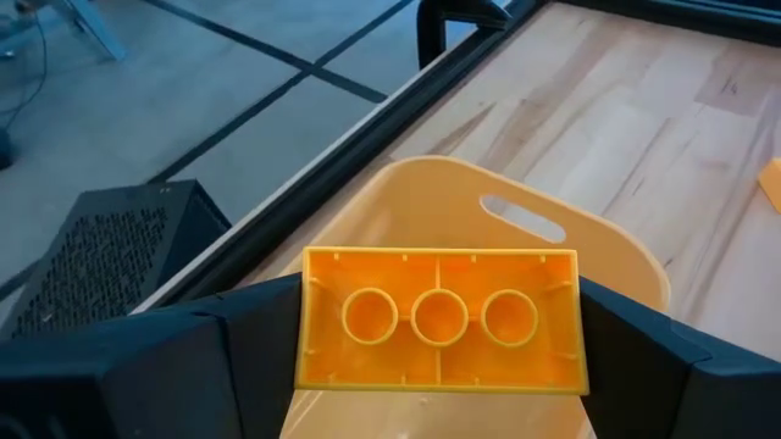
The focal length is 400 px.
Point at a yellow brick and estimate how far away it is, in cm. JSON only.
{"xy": [441, 320], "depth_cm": 9.0}
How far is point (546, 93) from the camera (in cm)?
34.9
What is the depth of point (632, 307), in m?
0.080
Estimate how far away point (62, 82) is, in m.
2.204
